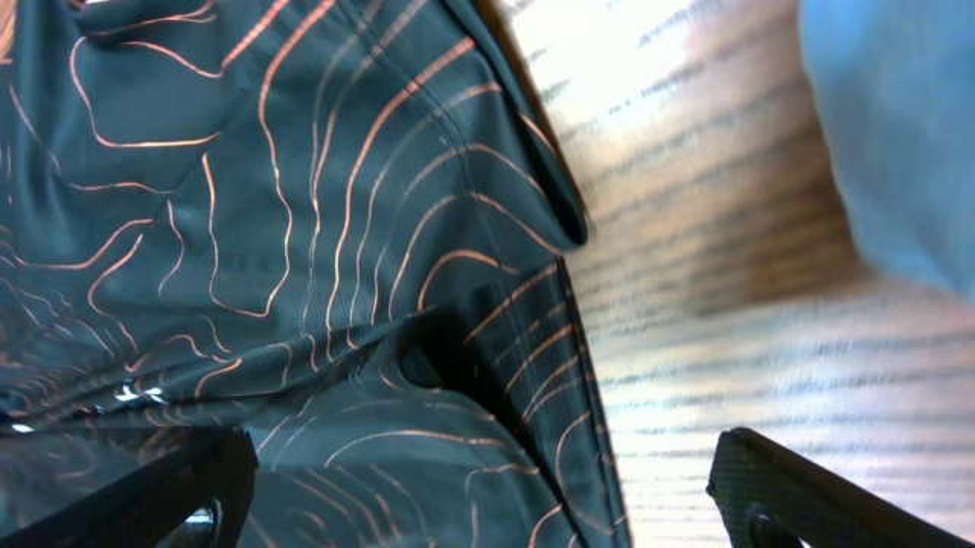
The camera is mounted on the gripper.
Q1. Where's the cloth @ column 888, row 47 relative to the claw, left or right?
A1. right

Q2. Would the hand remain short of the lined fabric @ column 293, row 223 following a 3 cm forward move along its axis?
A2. yep

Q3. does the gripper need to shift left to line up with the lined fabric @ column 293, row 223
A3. yep

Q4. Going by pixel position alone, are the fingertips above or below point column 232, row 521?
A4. above

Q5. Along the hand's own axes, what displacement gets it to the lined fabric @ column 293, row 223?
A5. left by 6.0 cm; up by 2.1 cm; forward by 7.5 cm

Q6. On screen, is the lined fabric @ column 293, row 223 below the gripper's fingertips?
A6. nope

